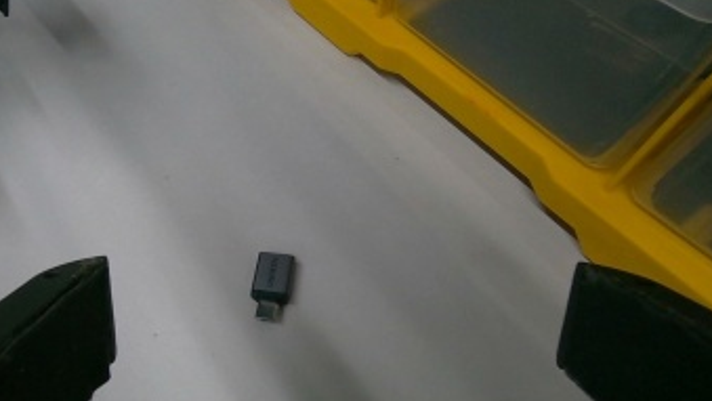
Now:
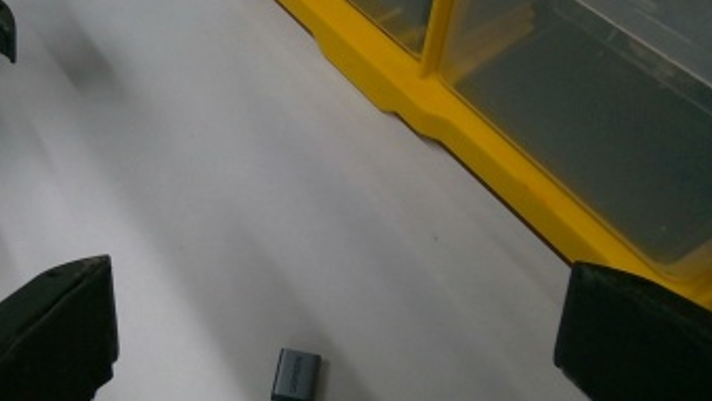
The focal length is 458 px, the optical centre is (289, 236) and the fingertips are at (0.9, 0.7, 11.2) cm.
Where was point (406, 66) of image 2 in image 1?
[365, 7]
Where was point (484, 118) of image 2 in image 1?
[435, 48]
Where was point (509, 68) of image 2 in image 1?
[459, 5]
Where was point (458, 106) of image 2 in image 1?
[413, 38]
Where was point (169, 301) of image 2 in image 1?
[156, 223]
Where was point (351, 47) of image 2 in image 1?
out of view
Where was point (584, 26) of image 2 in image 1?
out of view
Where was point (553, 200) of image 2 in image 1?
[494, 110]
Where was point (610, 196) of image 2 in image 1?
[540, 99]
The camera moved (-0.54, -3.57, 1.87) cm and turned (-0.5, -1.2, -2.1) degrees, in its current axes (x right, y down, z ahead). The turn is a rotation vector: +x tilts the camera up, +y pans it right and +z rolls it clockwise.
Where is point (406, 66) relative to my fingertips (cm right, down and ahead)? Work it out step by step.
In image 1: (365, 7)
Lens distortion: small
Without the rotation = (365, 7) rotated by (0.5, 1.2, 2.1) degrees = (384, 4)
Parallax in y = 4 − 66 = -62 px
Pixels from centre = 4 − 236 = -232 px
Depth = (focal length × move down − pixels from centre × move ahead) / parallax = (458 × (-3.57) − (-232) × 1.87) / (-62) = (-1635.06 − (-433.84)) / (-62) = -1201.22 / (-62) = 19.4 cm
Right of the camera = (x − centre x) × depth / focal length = (406 − 289) × 19.4 / 458 = 5.0 cm
Down from the camera = (y − centre y) × depth / focal length = (66 − 236) × 19.4 / 458 = -7.2 cm
From the fingertips = (right, down, depth) − fingertips = (5.0, -7.2, 19.4) − (0.9, 0.7, 11.2) = (4.1, -7.9, 8.2) cm
If I closed now, would that point be between the fingertips? no
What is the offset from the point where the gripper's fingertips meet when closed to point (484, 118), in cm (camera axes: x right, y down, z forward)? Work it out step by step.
In image 1: (435, 48)
Lens distortion: small
Without the rotation = (435, 48) rotated by (0.5, 1.2, 2.1) degrees = (453, 48)
Parallax in y = 48 − 118 = -70 px
Pixels from centre = 48 − 236 = -188 px
Depth = (focal length × move down − pixels from centre × move ahead) / parallax = (458 × (-3.57) − (-188) × 1.87) / (-70) = (-1635.06 − (-351.56)) / (-70) = -1283.5 / (-70) = 18.3 cm
Right of the camera = (x − centre x) × depth / focal length = (484 − 289) × 18.3 / 458 = 7.8 cm
Down from the camera = (y − centre y) × depth / focal length = (118 − 236) × 18.3 / 458 = -4.7 cm
From the fingertips = (right, down, depth) − fingertips = (7.8, -4.7, 18.3) − (0.9, 0.7, 11.2) = (6.9, -5.4, 7.1) cm
If I closed now, would that point be between the fingertips? no
